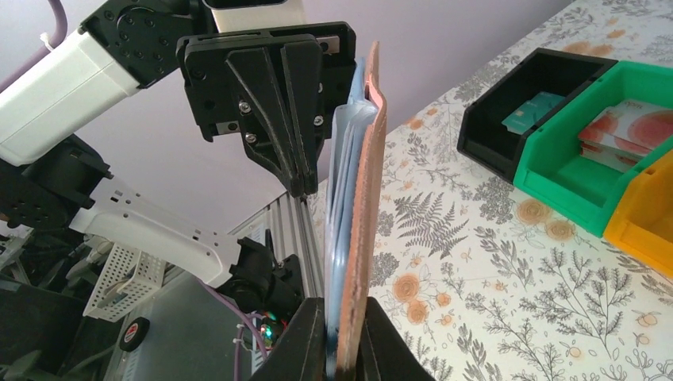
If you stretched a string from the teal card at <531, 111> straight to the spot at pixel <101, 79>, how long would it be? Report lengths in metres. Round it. Close to 0.54 m.
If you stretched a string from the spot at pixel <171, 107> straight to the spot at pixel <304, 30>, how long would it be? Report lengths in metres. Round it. Close to 0.55 m.
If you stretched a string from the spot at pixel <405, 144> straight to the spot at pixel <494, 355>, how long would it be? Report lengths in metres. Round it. Close to 0.42 m.
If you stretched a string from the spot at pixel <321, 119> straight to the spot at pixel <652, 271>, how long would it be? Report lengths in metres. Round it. Close to 0.36 m.
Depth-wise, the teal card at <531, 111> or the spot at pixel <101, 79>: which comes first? The spot at pixel <101, 79> is closer.
